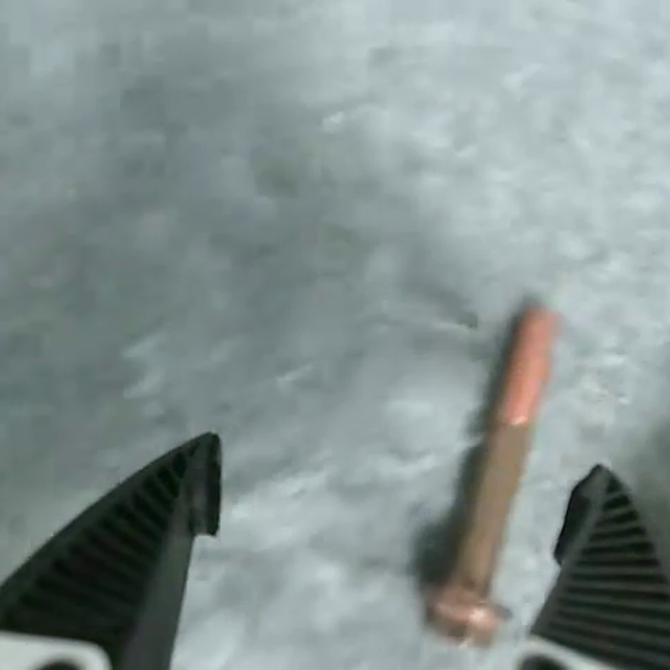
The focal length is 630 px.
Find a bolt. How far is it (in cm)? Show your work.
Pixel: (494, 482)
Edge pixels: (455, 640), (555, 326)
Span in the image = √((555 - 455)² + (640 - 326)²) = 330 px
Actual span ≈ 7.7 cm
Distance = focal length × actual span / span in the image = 630 × 7.7 / 330 = 14.7 cm
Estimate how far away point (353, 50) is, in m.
0.157
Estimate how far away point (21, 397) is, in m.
0.142
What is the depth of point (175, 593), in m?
0.101
